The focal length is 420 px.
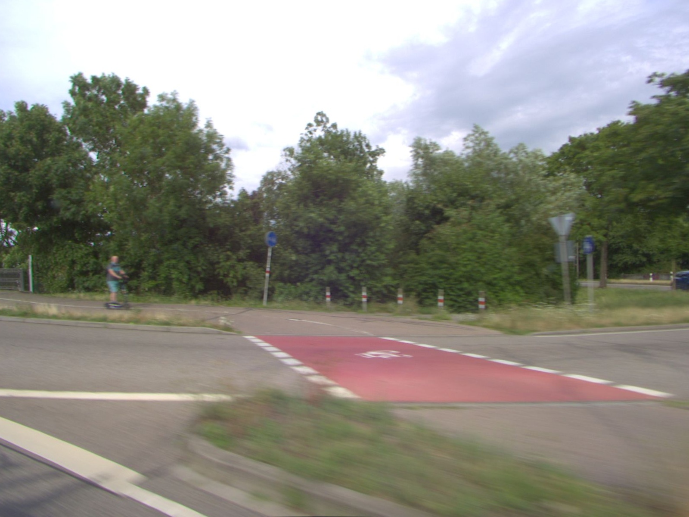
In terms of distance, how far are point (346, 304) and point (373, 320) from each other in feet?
12.1

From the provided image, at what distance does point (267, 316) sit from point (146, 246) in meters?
7.30

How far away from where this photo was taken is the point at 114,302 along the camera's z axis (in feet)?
47.2

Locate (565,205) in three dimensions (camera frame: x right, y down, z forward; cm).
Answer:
(1188, -274, 2364)

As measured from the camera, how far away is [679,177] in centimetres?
1633

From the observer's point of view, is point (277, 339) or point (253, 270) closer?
point (277, 339)

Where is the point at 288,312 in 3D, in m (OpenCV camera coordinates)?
(-1.96, 1.82, 14.72)

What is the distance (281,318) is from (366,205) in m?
6.38

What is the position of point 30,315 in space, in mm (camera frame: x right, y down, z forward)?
(-9561, 1669, 12275)

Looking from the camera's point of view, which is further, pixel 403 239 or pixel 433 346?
pixel 403 239

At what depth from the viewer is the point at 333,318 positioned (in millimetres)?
13552

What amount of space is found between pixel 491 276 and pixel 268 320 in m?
9.56

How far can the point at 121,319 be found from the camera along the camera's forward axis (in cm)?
1179

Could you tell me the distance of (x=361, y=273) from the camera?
17104 millimetres

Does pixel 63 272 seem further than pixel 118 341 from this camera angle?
Yes

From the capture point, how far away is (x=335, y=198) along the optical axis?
55.2 ft

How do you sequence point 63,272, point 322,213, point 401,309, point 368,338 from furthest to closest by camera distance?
point 63,272, point 401,309, point 322,213, point 368,338

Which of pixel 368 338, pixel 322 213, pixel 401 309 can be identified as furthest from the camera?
pixel 401 309

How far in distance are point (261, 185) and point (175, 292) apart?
956cm

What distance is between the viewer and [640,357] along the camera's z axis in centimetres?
779

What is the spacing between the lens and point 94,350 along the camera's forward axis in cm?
771

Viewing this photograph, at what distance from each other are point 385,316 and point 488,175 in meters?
12.8

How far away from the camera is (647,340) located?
10268 mm
